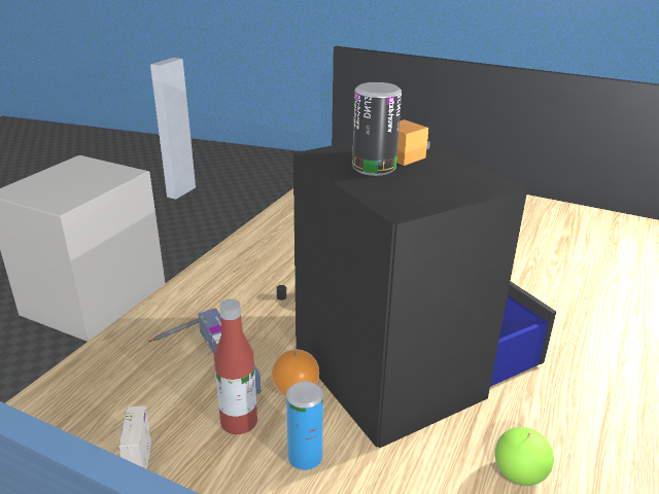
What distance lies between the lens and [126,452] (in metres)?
0.869

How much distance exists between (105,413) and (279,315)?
15.25 inches

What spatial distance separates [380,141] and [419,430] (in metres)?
0.469

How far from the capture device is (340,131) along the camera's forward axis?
198.4 centimetres

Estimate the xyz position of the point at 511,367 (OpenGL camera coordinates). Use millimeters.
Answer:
(320, -213, -1083)

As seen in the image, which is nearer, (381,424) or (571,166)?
(381,424)

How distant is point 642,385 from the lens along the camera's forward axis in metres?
1.096

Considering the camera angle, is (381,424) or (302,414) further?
(381,424)

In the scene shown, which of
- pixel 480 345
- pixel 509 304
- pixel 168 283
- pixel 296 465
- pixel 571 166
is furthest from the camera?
pixel 571 166

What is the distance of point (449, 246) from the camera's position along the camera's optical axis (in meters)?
0.835

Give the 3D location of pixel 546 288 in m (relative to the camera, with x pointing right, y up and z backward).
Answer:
(0.481, -0.093, -1.366)

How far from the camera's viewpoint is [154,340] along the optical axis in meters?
1.180

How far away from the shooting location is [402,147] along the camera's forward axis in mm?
926

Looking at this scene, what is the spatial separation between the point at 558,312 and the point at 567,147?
1.976 feet

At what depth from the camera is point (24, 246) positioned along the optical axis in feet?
8.356

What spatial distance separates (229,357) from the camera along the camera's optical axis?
0.911m

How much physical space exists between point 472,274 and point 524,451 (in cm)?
26.0

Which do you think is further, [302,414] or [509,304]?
[509,304]

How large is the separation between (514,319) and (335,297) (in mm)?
384

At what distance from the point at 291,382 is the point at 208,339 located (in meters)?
0.227

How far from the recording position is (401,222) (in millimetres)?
771

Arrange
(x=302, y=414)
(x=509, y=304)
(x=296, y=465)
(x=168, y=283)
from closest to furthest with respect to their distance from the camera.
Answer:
(x=302, y=414) → (x=296, y=465) → (x=509, y=304) → (x=168, y=283)

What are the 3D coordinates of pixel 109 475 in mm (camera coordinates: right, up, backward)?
(-129, -135, -362)
